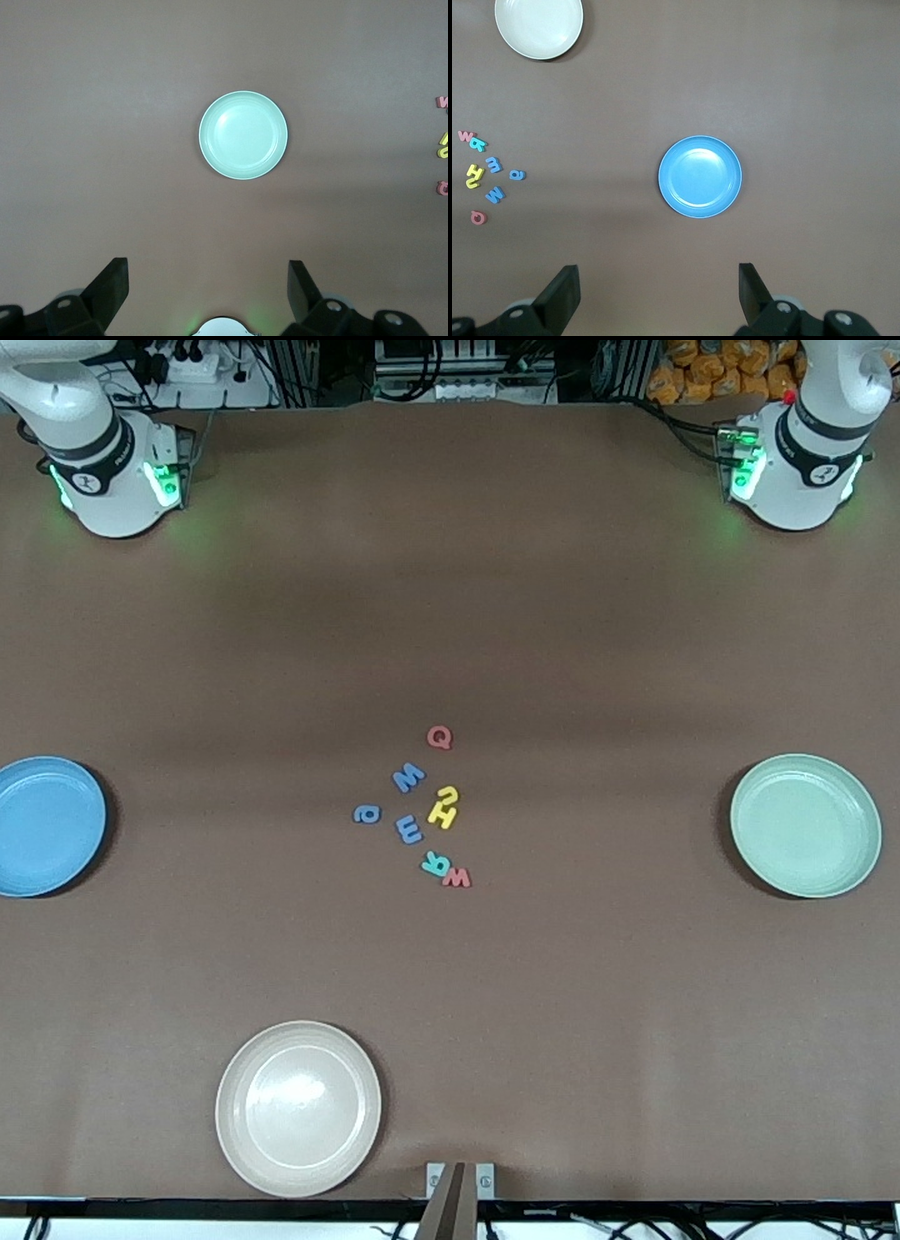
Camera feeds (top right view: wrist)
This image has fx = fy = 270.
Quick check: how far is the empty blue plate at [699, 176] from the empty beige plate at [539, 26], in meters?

0.514m

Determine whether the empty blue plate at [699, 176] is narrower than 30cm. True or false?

True

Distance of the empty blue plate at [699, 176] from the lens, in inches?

25.9in

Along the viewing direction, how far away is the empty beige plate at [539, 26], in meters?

0.625m

